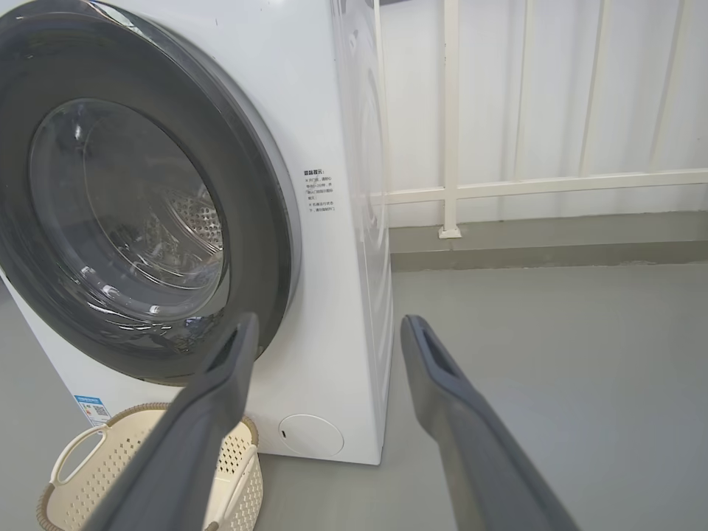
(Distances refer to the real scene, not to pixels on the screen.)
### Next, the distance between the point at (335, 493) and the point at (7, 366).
99.4cm

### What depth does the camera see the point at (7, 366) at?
88.1cm

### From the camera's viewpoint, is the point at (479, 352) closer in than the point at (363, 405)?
nope

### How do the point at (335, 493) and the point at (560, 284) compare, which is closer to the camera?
the point at (335, 493)

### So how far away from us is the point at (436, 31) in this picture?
92.1cm

